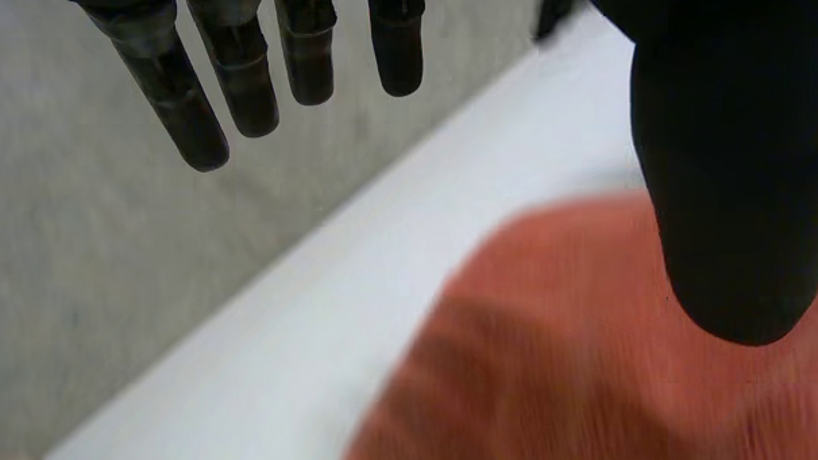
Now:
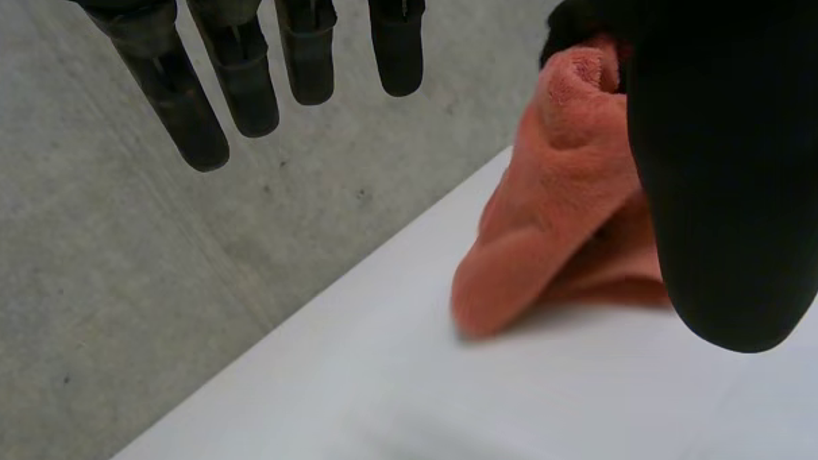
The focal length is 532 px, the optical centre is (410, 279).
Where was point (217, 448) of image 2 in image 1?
[221, 375]
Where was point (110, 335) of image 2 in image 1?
[113, 272]
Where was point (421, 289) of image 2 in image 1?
[418, 216]
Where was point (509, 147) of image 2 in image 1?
[511, 72]
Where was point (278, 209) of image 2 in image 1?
[273, 142]
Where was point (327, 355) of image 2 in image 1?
[325, 284]
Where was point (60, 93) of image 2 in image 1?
[38, 24]
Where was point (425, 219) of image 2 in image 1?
[424, 148]
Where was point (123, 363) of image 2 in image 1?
[128, 299]
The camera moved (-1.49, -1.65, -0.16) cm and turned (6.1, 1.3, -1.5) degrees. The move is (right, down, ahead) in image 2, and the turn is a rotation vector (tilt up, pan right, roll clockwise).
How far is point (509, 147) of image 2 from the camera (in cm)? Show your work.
Match in image 1: (511, 72)
Lens distortion: small
Without the rotation = (511, 72) rotated by (-6.1, -1.3, 1.5) degrees = (500, 138)
Shift in x = 500 − 509 = -9 px, too small to triangulate
Depth by eye ≈ 86.7 cm
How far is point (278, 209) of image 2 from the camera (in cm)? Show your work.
Match in image 1: (273, 142)
Lens distortion: small
Without the rotation = (273, 142) rotated by (-6.1, -1.3, 1.5) degrees = (266, 197)
Shift in x = 266 − 278 = -12 px
Pixels from centre = 266 − 410 = -144 px
Depth = (focal length × move right − pixels from centre × move ahead) / shift = (532 × (-1.49) − (-144) × (-0.16)) / (-12) = (-792.68 − 23.04) / (-12) = -815.72 / (-12) = 68.0 cm
